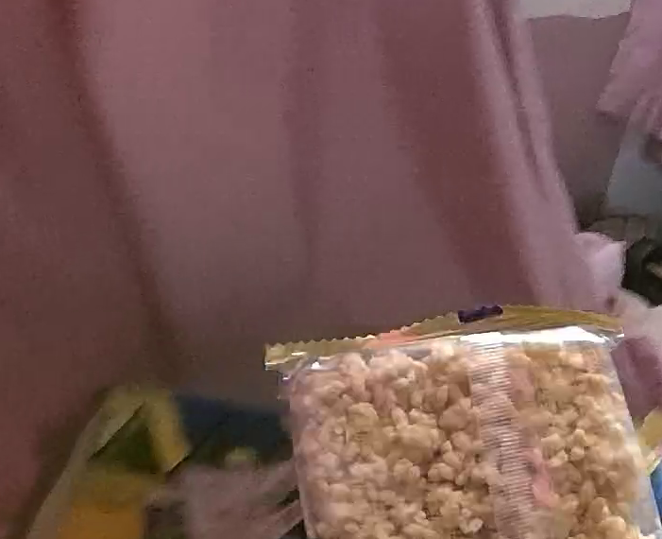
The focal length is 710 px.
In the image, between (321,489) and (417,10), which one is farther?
(417,10)

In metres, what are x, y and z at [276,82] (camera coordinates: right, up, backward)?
(-0.036, 0.113, -0.416)

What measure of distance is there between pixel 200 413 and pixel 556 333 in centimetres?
31.7

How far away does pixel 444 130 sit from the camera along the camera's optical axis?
42.5 centimetres

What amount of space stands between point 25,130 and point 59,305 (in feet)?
0.372

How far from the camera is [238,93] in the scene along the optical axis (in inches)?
15.76

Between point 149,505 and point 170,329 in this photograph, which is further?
point 170,329

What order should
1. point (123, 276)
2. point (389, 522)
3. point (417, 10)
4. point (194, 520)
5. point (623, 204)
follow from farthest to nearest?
point (623, 204), point (123, 276), point (417, 10), point (194, 520), point (389, 522)

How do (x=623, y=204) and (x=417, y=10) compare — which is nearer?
(x=417, y=10)

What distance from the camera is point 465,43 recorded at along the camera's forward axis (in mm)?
381

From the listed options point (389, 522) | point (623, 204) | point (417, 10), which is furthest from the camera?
point (623, 204)

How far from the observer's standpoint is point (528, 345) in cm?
14.7

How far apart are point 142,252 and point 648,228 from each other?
1.718 feet

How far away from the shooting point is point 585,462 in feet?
0.427

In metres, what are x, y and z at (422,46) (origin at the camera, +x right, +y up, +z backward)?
(0.050, 0.134, -0.404)

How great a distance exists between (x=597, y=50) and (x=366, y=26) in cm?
35.2

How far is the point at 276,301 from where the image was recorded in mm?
475

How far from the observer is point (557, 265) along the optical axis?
1.469 feet

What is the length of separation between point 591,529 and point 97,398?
35.4 cm

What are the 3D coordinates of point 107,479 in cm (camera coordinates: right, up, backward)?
(-13.6, -11.7, -38.5)

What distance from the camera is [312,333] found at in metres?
0.494

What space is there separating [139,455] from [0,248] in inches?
6.02

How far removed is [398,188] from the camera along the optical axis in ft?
1.513
